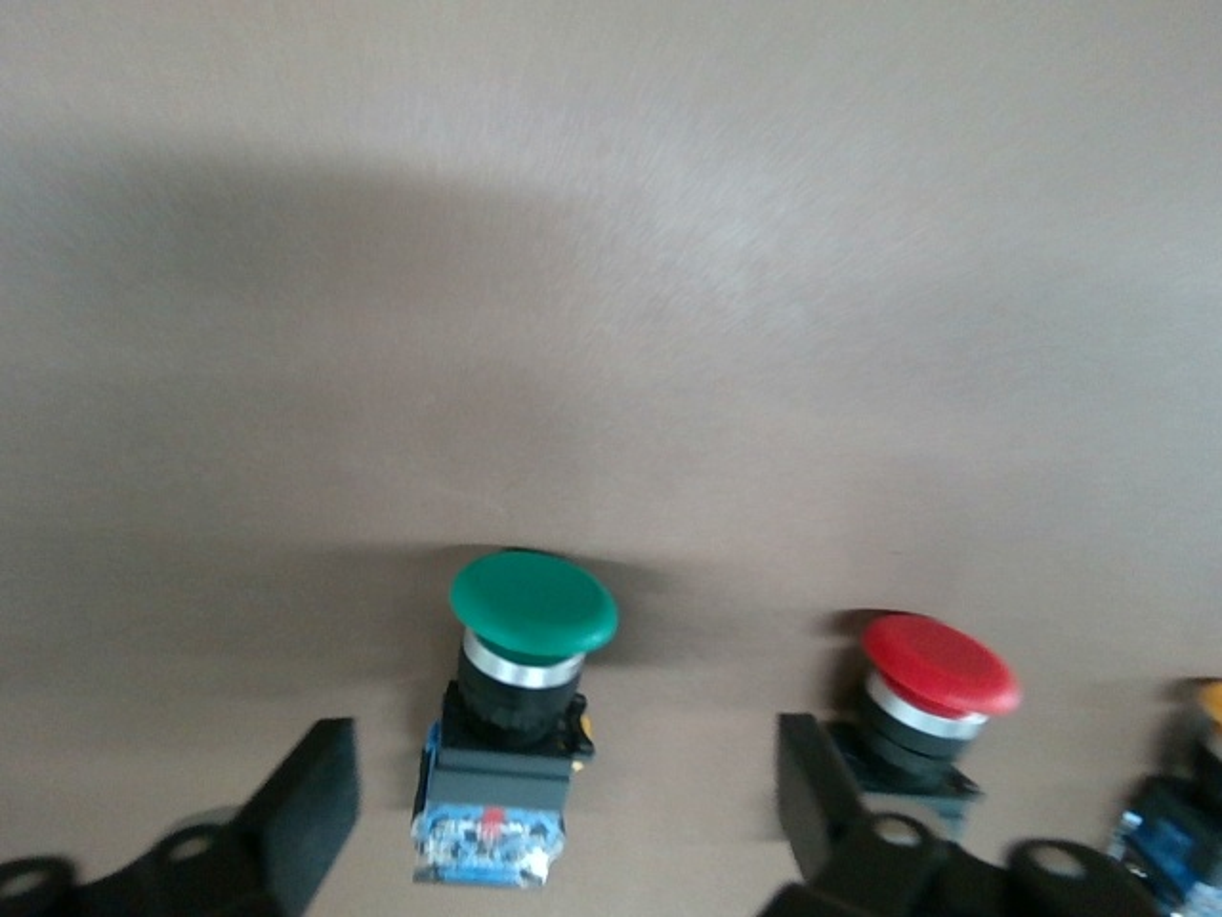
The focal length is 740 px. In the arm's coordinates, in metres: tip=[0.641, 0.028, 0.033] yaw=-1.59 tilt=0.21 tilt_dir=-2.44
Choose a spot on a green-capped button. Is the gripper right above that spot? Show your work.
Green-capped button: at (520, 709)
Where the gripper would land: (565, 718)
Gap right in the picture ≈ -0.010 m
Gap up in the picture ≈ 0.006 m
Picture right, in the arm's axes = (cos(yaw), sin(yaw)) = (cos(-1.59), sin(-1.59)) = (-0.019, -1.000)
Picture up, in the arm's axes = (-sin(yaw), cos(yaw)) = (1.000, -0.019)
Move = gap right × picture right + gap up × picture up = -0.010 × (-0.019, -1.000) + 0.006 × (1.000, -0.019) = (0.006, 0.010) m
Target = tip + move = (0.641, 0.028) + (0.006, 0.010) = (0.647, 0.038) m
Distance to move = √(0.006² + 0.010²) = 0.012 m
Lined up (within 0.02 m)? 0.012 < 0.02, so yes
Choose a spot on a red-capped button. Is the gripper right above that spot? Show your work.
Red-capped button: at (932, 675)
Where the gripper would land: (565, 718)
Gap right in the picture ≈ 0.091 m
Gap up in the picture ≈ 0.003 m
Picture right, in the arm's axes = (cos(yaw), sin(yaw)) = (cos(-1.59), sin(-1.59)) = (-0.019, -1.000)
Picture up, in the arm's axes = (-sin(yaw), cos(yaw)) = (1.000, -0.019)
Move = gap right × picture right + gap up × picture up = 0.091 × (-0.019, -1.000) + 0.003 × (1.000, -0.019) = (0.001, -0.091) m
Target = tip + move = (0.641, 0.028) + (0.001, -0.091) = (0.642, -0.063) m
Distance to move = √(0.001² + (-0.091)²) = 0.091 m
Lined up (within 0.02 m)? 0.091 ≥ 0.02, so no
